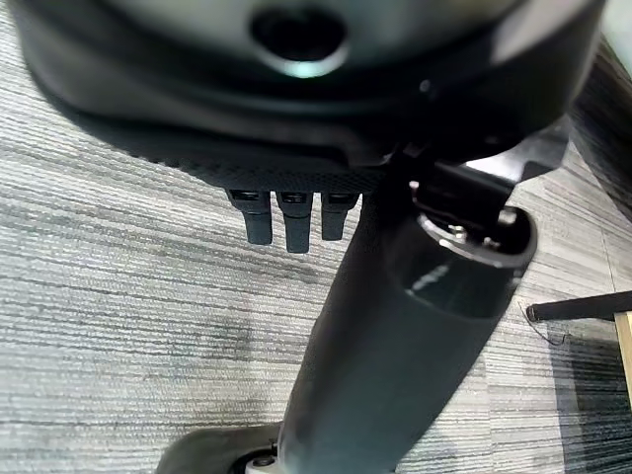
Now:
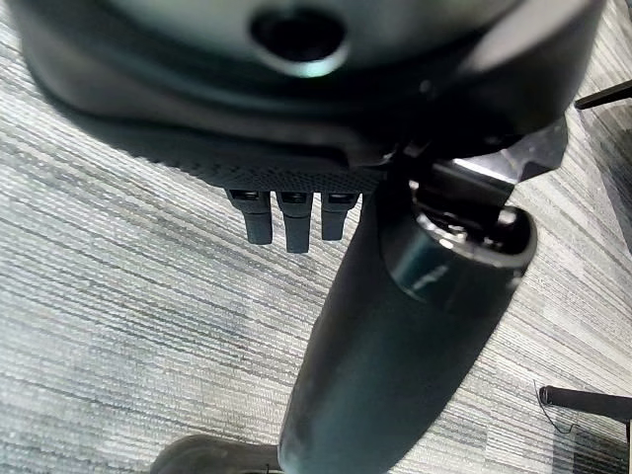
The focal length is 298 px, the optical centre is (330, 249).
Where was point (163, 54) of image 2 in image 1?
on the gripper
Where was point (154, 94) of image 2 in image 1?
on the gripper
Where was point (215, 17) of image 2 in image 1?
on the gripper
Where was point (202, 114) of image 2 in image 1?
on the gripper
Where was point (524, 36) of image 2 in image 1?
on the gripper
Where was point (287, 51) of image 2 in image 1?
on the gripper
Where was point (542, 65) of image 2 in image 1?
on the gripper
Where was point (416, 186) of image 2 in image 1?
on the gripper
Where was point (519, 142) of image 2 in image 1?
on the gripper
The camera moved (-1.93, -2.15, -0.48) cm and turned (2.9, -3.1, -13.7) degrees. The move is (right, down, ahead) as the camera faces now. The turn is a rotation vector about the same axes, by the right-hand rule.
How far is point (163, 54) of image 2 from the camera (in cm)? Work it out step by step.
Same point in image 1: it moves with the camera, so can't triangulate
Depth ≈ 4.0 cm
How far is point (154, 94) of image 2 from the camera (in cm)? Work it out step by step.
Same point in image 1: it moves with the camera, so can't triangulate
Depth ≈ 4.5 cm
